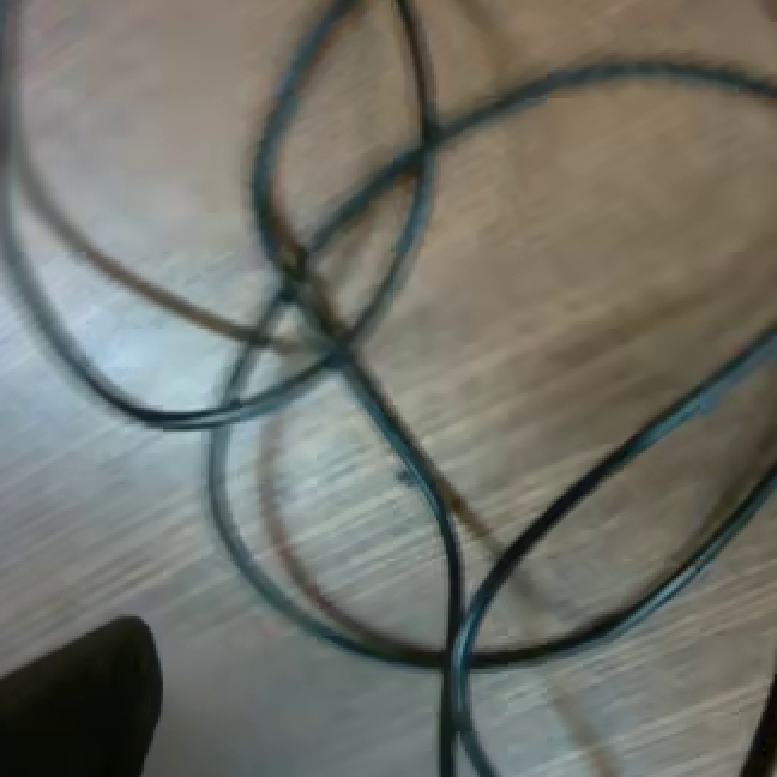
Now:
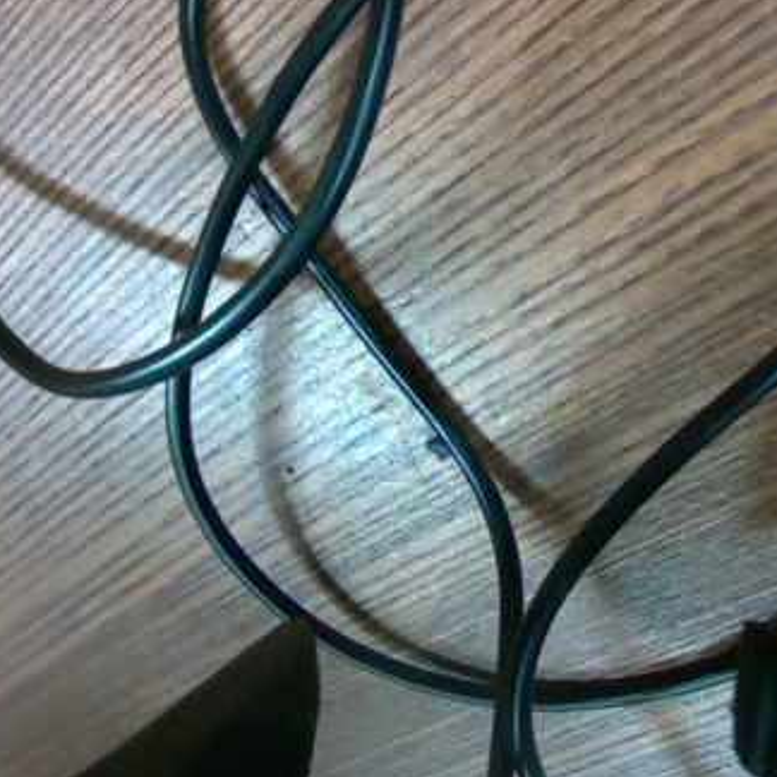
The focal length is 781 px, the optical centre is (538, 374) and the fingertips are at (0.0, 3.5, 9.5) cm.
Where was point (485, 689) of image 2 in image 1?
[420, 662]
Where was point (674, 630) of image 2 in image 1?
[557, 614]
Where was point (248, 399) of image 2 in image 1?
[257, 440]
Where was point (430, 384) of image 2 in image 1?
[400, 437]
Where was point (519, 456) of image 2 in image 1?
[459, 490]
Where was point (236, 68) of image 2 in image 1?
[288, 212]
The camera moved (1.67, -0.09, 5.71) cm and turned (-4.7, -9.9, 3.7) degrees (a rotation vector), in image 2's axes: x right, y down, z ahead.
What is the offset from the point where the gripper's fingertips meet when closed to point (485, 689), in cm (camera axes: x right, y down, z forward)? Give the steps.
Same point in image 1: (420, 662)
Lens distortion: small
Corrected for the turn = (420, 662) rotated by (4.7, 9.9, -3.7) degrees = (573, 591)
Parallax in y = 591 - 689 = -98 px
Pixels from centre = 591 - 374 = 217 px
Depth = (focal length × move down - pixels from centre × move ahead) / parallax = (781 × (-0.09) - 217 × 5.71) / (-98) = (-70.29 - 1239.07) / (-98) = -1309.36 / (-98) = 13.4 cm
Right of the camera = (x - centre x) × depth / focal length = (485 - 538) × 13.4 / 781 = -0.9 cm
Down from the camera = (y - centre y) × depth / focal length = (689 - 374) × 13.4 / 781 = 5.4 cm
From the fingertips = (right, down, depth) - fingertips = (-0.9, 5.4, 13.4) - (0.0, 3.5, 9.5) = (-0.9, 1.9, 3.9) cm
Is that point where the fingertips would close? no
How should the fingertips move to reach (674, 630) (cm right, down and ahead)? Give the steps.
Same point in image 1: (557, 614)
Lens distortion: small
Corrected for the turn = (557, 614) rotated by (4.7, 9.9, -3.7) degrees = (706, 543)
Parallax in y = 543 - 630 = -87 px
Pixels from centre = 543 - 374 = 169 px
Depth = (focal length × move down - pixels from centre × move ahead) / parallax = (781 × (-0.09) - 169 × 5.71) / (-87) = (-70.29 - 964.99) / (-87) = -1035.28 / (-87) = 11.9 cm
Right of the camera = (x - centre x) × depth / focal length = (674 - 538) × 11.9 / 781 = 2.1 cm
Down from the camera = (y - centre y) × depth / focal length = (630 - 374) × 11.9 / 781 = 3.9 cm
From the fingertips = (right, down, depth) - fingertips = (2.1, 3.9, 11.9) - (0.0, 3.5, 9.5) = (2.1, 0.4, 2.4) cm
Is that point where the fingertips would close? no
